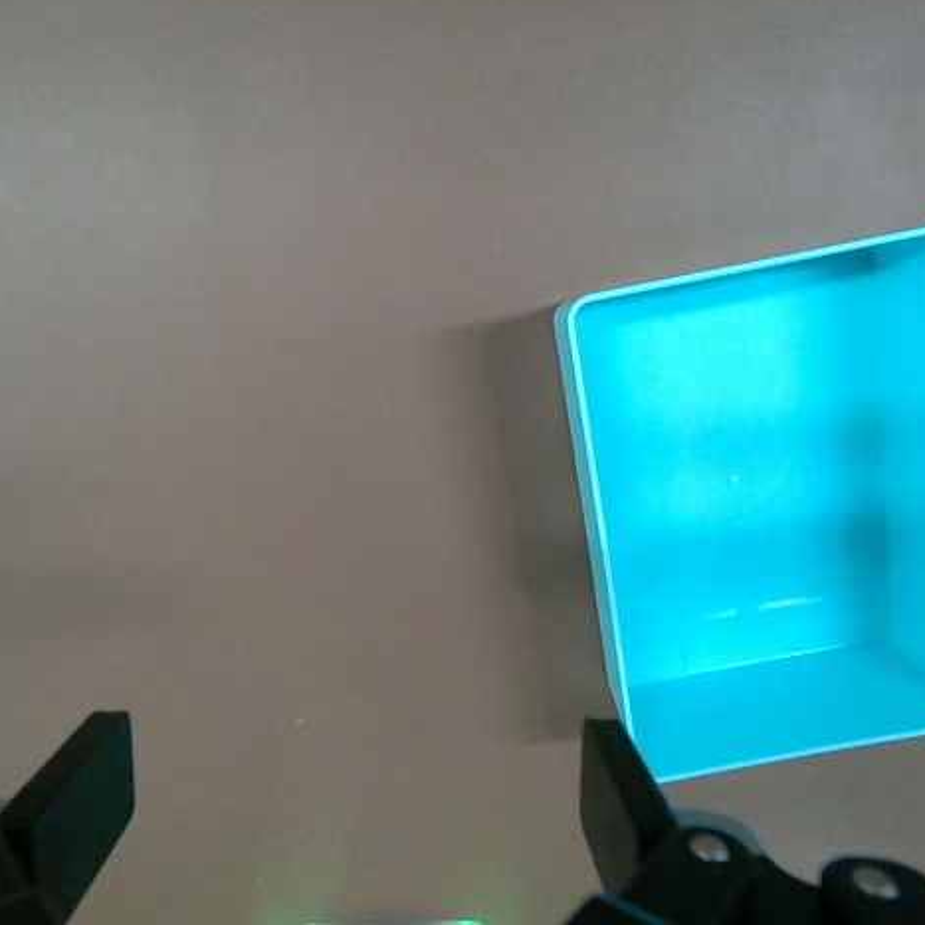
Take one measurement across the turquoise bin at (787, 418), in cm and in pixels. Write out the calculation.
Physical span ≈ 32.7 cm
Edges: (772, 260), (845, 748)
Span in pixels = √((845 - 772)² + (748 - 260)²) = 493 px
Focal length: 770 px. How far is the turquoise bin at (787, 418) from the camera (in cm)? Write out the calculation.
Depth = focal length · physical span / span in pixels = 770 · 32.7 / 493 = 51.1 cm
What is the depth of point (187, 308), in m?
0.522
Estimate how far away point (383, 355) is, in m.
0.532
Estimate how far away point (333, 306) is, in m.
0.524
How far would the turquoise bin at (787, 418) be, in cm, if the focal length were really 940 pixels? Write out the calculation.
Depth = focal length · physical span / span in pixels = 940 · 32.7 / 493 = 62.3 cm
